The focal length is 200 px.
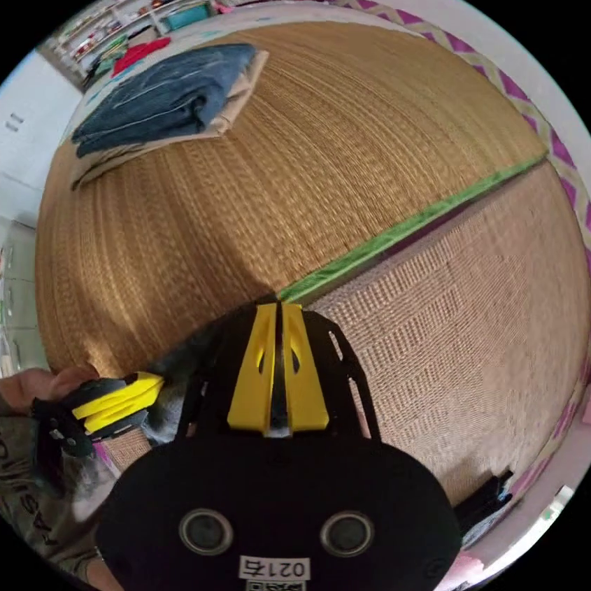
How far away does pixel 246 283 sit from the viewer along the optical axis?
32.2cm

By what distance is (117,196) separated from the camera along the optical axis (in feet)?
1.141

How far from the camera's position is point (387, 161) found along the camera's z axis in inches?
12.99

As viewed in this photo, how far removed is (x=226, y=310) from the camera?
1.043 feet

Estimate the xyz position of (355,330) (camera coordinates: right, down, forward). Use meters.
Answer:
(0.098, 0.055, 0.310)

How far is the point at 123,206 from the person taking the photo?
34.6 cm

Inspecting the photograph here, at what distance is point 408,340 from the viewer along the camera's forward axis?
306 millimetres

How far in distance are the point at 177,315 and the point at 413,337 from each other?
0.423m

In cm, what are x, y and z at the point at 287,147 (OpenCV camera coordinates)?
(-1.1, -29.8, 34.0)

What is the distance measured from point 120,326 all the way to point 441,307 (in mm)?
651

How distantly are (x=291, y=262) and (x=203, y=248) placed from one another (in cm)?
16.1

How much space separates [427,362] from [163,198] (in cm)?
62.1

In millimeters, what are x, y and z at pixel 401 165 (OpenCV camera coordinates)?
(221, -268, 328)

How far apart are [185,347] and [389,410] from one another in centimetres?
38.7

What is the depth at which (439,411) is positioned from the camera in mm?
294

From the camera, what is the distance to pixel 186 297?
324 mm

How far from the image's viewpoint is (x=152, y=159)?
1.157 feet
